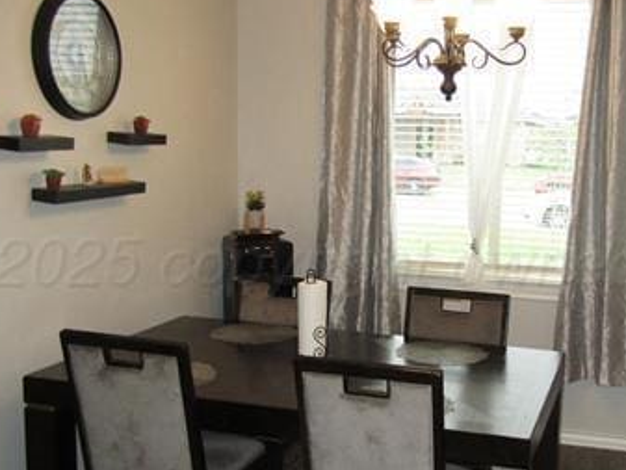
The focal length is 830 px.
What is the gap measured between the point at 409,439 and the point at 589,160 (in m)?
2.22

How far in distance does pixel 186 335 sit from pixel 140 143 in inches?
34.6

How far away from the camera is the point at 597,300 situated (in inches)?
163

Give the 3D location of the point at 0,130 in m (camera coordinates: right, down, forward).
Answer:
(-1.11, -0.37, 3.16)

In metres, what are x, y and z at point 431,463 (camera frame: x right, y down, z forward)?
(0.36, 0.69, 2.45)

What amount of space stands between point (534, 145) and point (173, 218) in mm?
1911

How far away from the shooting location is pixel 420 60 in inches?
173

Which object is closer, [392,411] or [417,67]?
[392,411]

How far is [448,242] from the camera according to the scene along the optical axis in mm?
4556

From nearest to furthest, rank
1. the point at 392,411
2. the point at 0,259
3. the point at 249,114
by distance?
the point at 392,411
the point at 0,259
the point at 249,114

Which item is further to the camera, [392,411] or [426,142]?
[426,142]

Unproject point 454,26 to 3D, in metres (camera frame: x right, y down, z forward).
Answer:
(0.47, -0.69, 2.74)

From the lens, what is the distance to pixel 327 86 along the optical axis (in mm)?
4580

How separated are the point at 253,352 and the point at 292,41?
210 cm

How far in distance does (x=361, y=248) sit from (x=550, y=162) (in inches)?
44.5

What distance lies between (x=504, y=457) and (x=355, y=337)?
120 cm

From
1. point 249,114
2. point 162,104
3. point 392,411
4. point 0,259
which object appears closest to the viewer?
point 392,411

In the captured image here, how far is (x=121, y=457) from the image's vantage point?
2.90 m

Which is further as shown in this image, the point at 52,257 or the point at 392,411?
the point at 52,257

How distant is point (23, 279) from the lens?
3.29m

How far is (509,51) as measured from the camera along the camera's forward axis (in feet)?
14.1

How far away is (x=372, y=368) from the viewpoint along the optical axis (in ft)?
7.80

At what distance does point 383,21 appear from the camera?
2.86 metres
